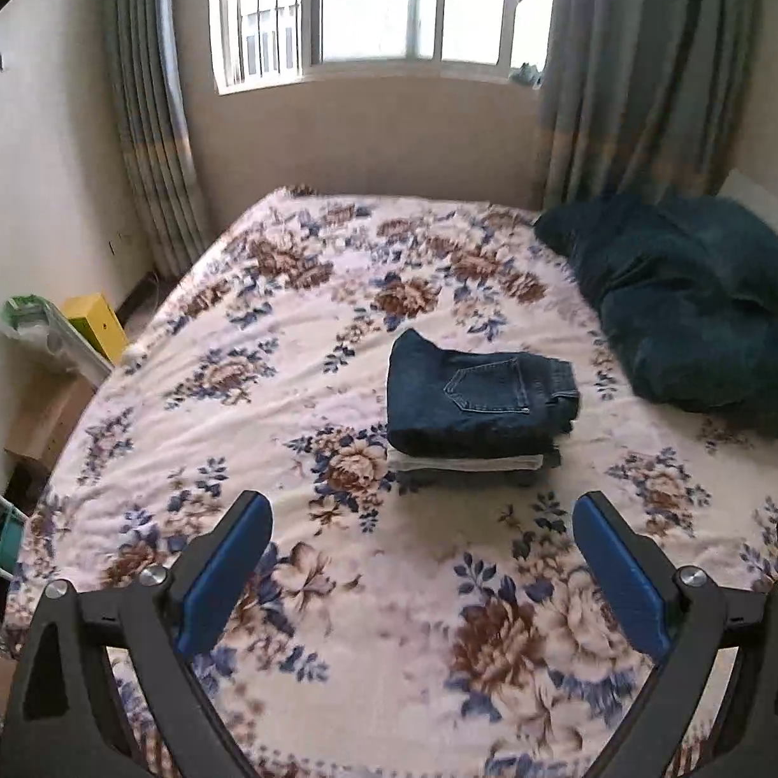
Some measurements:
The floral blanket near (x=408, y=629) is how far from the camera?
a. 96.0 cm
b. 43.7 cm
b
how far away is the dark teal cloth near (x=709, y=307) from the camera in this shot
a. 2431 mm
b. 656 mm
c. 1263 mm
b
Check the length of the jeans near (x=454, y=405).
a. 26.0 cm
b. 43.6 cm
a
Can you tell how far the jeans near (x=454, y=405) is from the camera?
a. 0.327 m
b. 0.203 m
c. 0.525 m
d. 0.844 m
c
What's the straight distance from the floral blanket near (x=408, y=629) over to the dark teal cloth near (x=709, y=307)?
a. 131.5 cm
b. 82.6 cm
b
